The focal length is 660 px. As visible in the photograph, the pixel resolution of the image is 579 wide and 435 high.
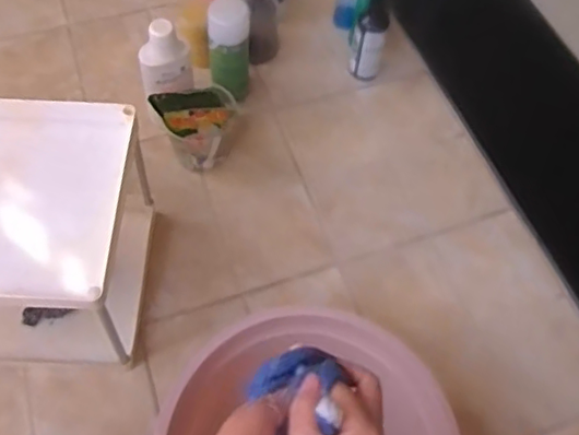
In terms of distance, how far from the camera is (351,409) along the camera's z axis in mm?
481

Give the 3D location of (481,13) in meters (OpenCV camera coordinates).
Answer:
(0.397, -0.421, 1.325)

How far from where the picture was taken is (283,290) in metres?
0.98

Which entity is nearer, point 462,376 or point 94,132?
point 94,132

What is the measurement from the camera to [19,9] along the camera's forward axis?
1205 mm

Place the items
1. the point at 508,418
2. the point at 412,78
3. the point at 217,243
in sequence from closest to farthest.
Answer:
1. the point at 508,418
2. the point at 217,243
3. the point at 412,78

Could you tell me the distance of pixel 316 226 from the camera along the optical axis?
1024 mm

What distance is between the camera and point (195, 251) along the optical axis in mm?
994

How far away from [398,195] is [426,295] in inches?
6.45

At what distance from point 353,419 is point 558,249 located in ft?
2.94

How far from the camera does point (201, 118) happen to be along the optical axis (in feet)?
3.20

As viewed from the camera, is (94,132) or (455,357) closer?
(94,132)

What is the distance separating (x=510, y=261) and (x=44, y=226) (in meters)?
0.65

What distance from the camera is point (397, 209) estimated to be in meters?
1.03

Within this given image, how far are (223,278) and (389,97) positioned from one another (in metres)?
0.42

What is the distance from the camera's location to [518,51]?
1301 millimetres

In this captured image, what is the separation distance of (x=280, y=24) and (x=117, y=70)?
307 millimetres

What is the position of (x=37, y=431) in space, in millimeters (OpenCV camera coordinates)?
(-313, 260, 864)

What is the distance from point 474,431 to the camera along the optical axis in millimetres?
903

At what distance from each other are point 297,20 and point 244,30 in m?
0.23

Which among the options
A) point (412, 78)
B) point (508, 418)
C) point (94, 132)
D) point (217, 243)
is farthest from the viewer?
point (412, 78)

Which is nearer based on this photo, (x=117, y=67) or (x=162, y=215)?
(x=162, y=215)

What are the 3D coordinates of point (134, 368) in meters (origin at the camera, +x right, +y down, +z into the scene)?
(-0.204, 0.195, 0.907)
